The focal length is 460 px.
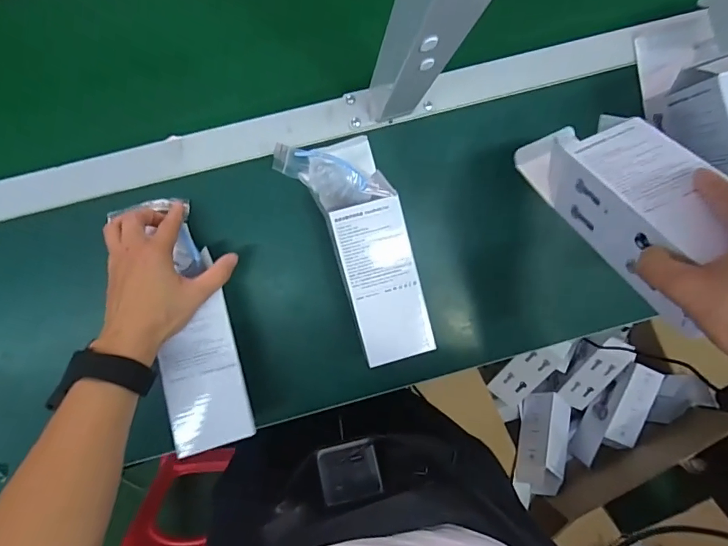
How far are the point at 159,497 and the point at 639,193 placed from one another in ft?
3.715

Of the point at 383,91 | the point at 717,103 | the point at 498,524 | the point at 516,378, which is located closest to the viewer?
the point at 498,524

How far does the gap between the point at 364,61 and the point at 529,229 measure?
10.42 inches

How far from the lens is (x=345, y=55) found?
0.498 metres

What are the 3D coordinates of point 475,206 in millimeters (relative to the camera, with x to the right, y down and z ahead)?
(128, -77, 530)

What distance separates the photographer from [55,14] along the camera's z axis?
48.9 centimetres

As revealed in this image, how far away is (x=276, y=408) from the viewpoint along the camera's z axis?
0.540 meters

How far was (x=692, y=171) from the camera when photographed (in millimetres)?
334

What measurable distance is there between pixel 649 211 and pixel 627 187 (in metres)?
0.027

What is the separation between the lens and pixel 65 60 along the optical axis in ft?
1.716

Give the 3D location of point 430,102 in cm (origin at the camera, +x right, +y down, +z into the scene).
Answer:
(7.4, -19.0, 51.5)

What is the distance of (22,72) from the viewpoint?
552mm

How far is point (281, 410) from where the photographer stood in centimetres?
53.9

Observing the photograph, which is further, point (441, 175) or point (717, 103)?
point (441, 175)

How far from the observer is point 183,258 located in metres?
0.488

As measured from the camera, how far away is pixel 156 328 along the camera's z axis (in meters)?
0.409

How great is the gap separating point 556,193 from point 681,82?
0.544 ft

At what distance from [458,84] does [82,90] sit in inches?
17.27

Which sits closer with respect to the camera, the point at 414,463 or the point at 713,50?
the point at 414,463

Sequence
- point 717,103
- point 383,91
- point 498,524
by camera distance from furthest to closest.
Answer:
1. point 383,91
2. point 717,103
3. point 498,524

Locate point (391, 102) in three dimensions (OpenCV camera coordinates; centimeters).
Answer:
(3.1, -18.7, 50.8)

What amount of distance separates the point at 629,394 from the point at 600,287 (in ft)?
1.692
